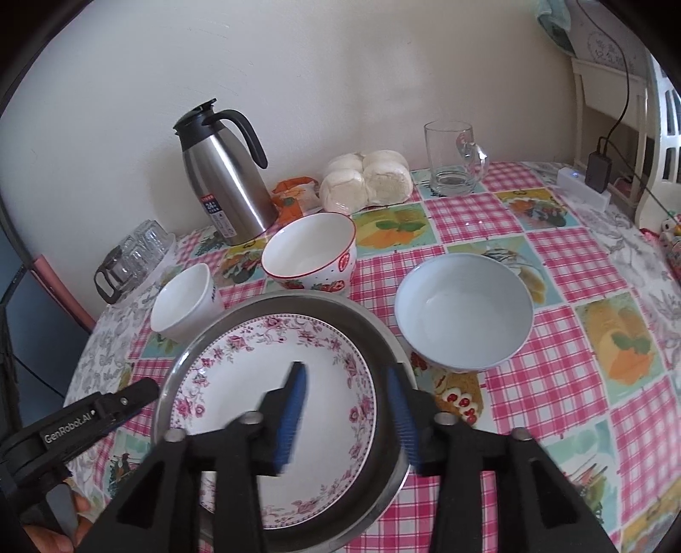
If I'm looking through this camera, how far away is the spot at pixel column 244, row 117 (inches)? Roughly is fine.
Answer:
Roughly 12 inches.
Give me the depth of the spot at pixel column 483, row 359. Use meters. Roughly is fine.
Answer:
0.18 meters.
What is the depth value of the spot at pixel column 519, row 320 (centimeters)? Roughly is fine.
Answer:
17 centimeters or so.
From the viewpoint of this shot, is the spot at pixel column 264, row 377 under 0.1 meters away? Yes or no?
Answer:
no
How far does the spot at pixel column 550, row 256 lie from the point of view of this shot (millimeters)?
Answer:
It's 249 millimeters away.
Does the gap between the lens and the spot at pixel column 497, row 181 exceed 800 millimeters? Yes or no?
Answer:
no
